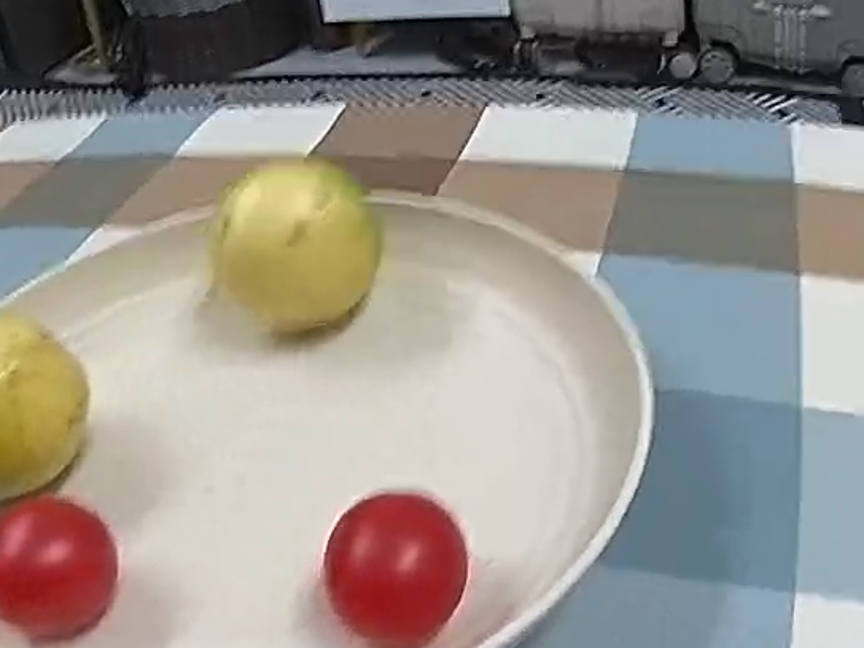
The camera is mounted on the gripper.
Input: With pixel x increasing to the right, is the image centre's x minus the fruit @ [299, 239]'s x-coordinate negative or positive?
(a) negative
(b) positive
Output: (b) positive
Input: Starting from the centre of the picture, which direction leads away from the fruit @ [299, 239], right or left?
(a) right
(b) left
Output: (a) right
